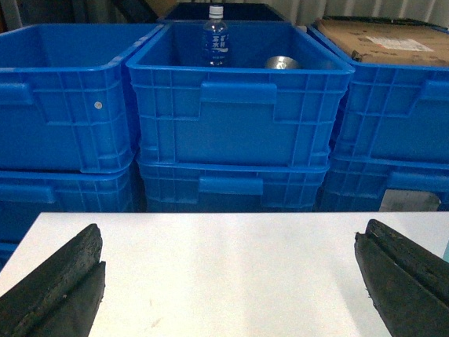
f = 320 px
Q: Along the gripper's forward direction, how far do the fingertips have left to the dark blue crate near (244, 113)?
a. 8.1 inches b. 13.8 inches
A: b
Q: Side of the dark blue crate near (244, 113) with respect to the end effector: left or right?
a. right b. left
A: a
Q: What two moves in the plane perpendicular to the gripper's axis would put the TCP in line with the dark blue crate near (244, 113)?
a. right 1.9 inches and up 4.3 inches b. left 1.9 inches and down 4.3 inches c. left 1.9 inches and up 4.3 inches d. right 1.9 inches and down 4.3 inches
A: d
